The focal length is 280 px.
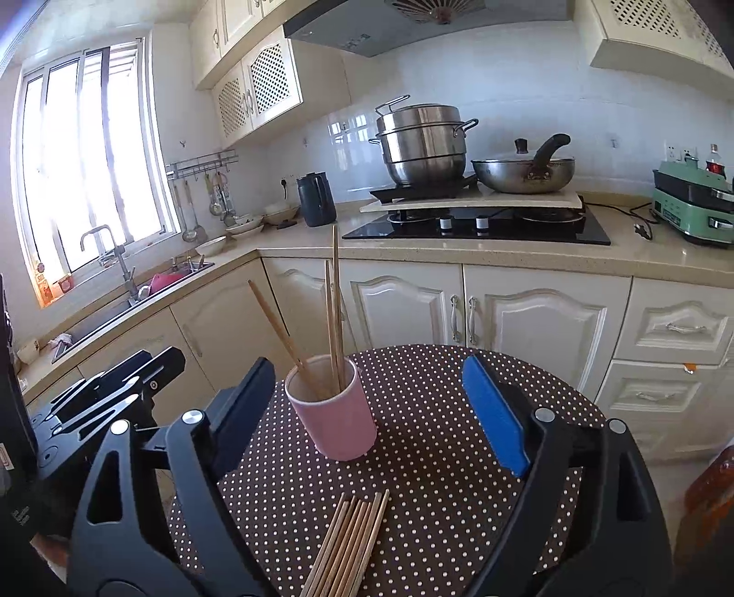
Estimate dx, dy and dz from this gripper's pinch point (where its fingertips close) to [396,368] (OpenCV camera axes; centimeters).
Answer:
(4.2, 10.1, 30.8)

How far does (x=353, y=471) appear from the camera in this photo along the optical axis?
280 millimetres

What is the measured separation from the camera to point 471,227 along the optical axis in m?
0.720

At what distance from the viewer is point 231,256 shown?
3.496 ft

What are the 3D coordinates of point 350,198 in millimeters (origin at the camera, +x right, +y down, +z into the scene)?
(-100, -453, 1480)

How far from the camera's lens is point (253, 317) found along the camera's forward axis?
43.48 inches

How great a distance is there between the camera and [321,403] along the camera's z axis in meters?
0.253

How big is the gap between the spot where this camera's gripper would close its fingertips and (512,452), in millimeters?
77

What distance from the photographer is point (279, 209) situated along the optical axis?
1.564 meters

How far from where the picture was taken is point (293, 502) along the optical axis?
24.4 centimetres

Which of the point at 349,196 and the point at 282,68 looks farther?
the point at 349,196

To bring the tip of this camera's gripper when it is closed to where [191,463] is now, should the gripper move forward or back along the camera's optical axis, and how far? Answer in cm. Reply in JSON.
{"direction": "back", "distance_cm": 7.6}

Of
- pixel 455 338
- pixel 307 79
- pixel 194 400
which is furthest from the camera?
pixel 307 79

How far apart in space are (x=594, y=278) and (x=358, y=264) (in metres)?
0.620

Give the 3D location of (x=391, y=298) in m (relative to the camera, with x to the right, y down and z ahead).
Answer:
(0.065, 0.044, 0.809)

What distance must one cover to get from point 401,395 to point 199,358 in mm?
868

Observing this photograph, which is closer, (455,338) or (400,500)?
(400,500)

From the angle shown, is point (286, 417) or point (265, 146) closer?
point (286, 417)

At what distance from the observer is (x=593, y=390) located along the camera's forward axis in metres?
0.535

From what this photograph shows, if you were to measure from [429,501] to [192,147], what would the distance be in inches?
70.33

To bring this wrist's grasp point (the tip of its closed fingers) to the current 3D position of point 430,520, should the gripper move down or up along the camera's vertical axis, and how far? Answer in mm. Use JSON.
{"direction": "down", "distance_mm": 201}

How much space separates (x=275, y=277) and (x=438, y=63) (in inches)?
44.58

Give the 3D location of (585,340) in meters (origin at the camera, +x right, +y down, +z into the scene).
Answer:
(0.510, 0.136, 0.515)

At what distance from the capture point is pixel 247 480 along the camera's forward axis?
0.896ft

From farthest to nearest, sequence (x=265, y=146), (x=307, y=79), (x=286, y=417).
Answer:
(x=265, y=146) → (x=307, y=79) → (x=286, y=417)

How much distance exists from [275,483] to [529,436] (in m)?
0.328

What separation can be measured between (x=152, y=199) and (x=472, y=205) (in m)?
1.582
